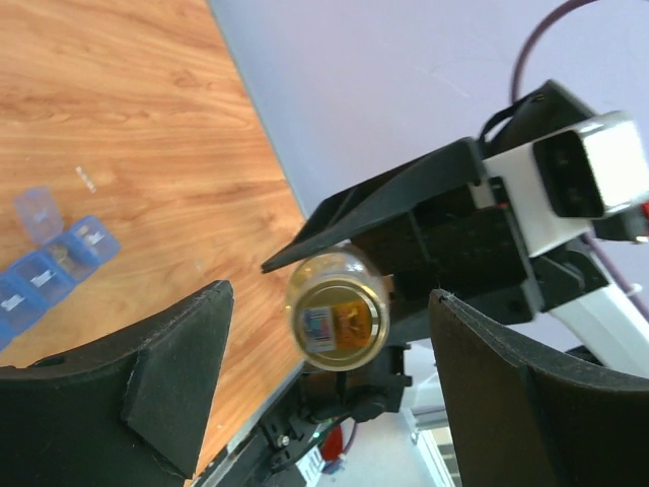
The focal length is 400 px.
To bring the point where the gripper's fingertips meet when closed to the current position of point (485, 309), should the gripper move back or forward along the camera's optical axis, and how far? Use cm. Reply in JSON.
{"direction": "forward", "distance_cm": 5.7}

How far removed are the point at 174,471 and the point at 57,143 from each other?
36.6 centimetres

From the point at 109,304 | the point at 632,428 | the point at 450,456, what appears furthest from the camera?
the point at 450,456

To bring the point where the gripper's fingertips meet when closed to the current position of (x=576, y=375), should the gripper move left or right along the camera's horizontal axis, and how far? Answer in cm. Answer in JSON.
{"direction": "right", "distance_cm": 4.6}

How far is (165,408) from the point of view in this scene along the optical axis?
9.3 centimetres

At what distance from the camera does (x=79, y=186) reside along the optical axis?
14.24 inches

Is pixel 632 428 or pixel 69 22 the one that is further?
pixel 69 22

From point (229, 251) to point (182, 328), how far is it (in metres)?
0.42

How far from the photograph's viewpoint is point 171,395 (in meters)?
0.10

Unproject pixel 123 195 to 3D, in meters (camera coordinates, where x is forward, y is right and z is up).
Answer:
(0.400, -0.211, 0.053)

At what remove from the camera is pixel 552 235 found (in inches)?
8.13

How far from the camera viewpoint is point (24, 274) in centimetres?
27.7

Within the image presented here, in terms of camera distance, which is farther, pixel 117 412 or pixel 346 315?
pixel 346 315

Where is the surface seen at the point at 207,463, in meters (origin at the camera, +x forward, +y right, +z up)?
(0.373, -0.117, -0.205)

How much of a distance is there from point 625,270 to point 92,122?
76.3cm

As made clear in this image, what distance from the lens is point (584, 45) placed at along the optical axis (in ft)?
1.91

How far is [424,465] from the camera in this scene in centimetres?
78.3

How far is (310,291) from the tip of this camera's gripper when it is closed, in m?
0.01

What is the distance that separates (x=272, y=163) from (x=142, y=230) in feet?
1.07

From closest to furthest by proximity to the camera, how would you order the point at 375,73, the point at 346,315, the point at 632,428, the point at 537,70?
1. the point at 632,428
2. the point at 346,315
3. the point at 537,70
4. the point at 375,73

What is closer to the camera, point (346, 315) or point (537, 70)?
point (346, 315)

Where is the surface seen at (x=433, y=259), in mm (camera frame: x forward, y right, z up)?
(229, 59, -7)

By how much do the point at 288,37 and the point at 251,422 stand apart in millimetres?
666

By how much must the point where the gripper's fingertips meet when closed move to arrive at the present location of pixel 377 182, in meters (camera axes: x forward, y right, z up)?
(0.078, 0.028, 0.056)

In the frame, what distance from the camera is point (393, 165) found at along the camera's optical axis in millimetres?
730

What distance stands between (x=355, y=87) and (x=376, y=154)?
0.416 ft

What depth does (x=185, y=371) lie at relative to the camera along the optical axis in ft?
0.34
